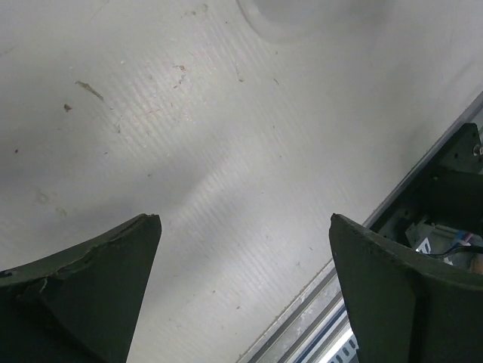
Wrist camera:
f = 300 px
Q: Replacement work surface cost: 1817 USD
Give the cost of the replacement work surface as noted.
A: 1817 USD
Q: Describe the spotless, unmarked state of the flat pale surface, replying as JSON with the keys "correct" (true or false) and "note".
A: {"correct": false, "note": "The flat pale surface is not spotless; it has dark specks and scuff marks."}
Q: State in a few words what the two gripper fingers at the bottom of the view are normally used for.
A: Grasping and holding objects
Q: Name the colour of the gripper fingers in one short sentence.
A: The gripper fingers are black.
Q: Does the frame rail at (x=302, y=333) lie left or right of the jaws? Return JSON.
A: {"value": "right"}
